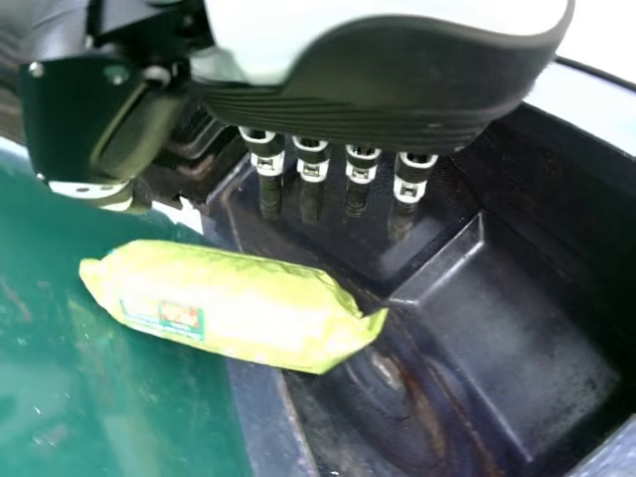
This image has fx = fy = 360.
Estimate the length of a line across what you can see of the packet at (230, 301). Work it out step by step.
True size ≈ 5.4 cm
Edge pixels: (220, 354), (240, 253)
Size in the image = √((240 - 220)² + (354 - 253)²) = 103 px
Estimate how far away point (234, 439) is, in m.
0.173
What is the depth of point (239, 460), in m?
0.162
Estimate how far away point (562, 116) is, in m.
0.153
